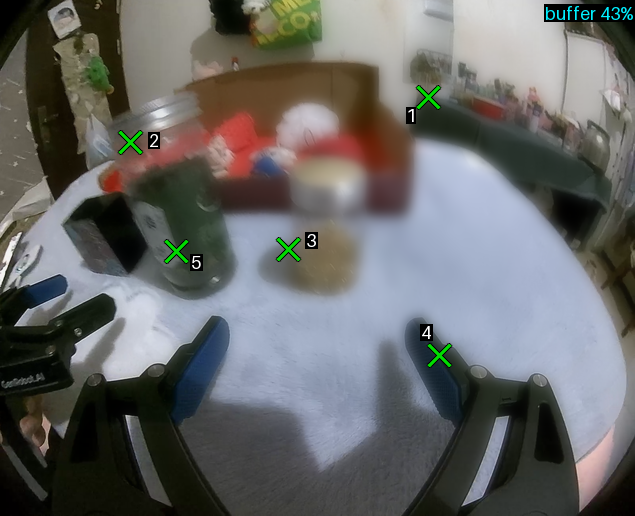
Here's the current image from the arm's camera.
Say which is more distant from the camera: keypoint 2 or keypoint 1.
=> Keypoint 1 is farther.
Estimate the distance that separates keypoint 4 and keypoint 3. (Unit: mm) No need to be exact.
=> About 135 millimeters apart.
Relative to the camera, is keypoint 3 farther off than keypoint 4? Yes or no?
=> yes
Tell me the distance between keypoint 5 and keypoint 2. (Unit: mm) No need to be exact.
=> About 67 millimeters, straight-line.
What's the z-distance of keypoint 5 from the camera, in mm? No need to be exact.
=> Roughly 125 millimeters from the viewpoint.
